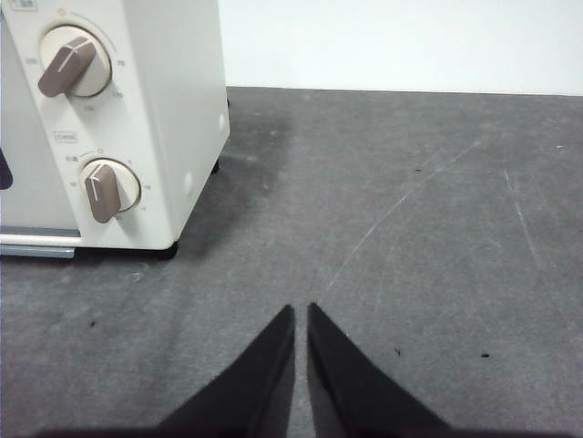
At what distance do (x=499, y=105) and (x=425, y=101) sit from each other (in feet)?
0.364

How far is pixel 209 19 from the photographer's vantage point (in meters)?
0.351

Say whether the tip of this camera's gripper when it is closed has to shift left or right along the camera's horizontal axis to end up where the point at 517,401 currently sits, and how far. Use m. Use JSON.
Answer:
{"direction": "right", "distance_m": 0.119}

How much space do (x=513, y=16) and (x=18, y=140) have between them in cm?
65.3

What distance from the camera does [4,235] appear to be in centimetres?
28.8

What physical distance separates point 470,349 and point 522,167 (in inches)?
11.31

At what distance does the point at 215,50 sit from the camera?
0.372 metres

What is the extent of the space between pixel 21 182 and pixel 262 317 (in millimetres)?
178

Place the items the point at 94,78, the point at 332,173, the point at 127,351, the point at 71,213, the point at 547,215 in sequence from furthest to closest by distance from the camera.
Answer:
1. the point at 332,173
2. the point at 547,215
3. the point at 71,213
4. the point at 127,351
5. the point at 94,78

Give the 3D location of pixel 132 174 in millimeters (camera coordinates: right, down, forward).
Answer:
(-102, -26, 253)

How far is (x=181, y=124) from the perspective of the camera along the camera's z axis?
0.288 metres

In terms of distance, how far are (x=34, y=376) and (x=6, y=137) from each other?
5.54 inches

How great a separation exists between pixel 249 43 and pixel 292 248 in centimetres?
44.3

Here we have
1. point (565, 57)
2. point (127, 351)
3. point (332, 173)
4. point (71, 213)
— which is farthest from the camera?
point (565, 57)

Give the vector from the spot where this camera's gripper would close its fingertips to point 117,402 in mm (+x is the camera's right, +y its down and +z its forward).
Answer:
(-97, 69, 97)

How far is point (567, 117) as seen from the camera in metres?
0.595

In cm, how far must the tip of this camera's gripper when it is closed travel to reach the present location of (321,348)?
3.2

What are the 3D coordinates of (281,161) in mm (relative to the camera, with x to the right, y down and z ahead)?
(-20, -63, 462)

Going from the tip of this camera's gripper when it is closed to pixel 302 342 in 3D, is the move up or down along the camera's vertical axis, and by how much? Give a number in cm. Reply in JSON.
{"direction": "down", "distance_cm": 4.8}

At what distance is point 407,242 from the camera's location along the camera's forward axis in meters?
0.342

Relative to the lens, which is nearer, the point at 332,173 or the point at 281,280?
the point at 281,280

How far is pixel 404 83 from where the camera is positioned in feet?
2.204

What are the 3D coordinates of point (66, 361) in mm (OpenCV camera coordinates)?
(-135, 84, 241)

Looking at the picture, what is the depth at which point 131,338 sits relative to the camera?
10.07 inches

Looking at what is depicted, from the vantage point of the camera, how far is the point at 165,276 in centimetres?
30.3

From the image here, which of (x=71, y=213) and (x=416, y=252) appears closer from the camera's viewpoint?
(x=71, y=213)
